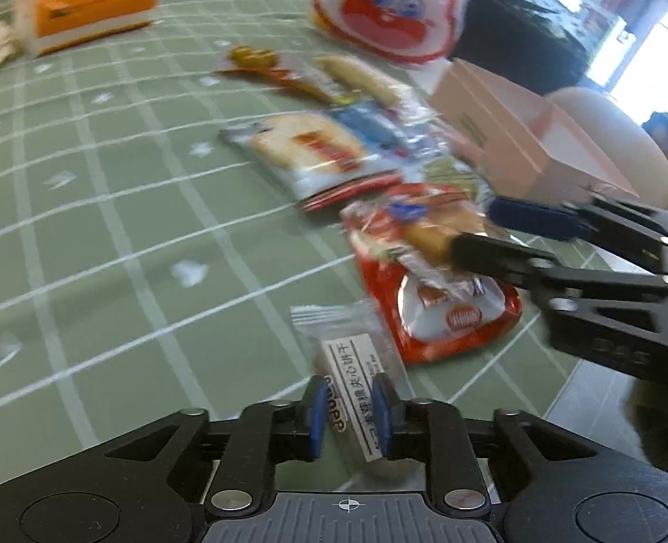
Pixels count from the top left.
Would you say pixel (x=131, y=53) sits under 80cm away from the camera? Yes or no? Yes
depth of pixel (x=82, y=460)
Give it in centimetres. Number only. 6.2
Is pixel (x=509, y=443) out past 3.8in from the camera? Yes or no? No
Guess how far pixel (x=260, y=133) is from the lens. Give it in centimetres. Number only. 25.5
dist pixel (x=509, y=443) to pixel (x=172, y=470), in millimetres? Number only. 71
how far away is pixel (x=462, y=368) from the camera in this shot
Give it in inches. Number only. 8.0
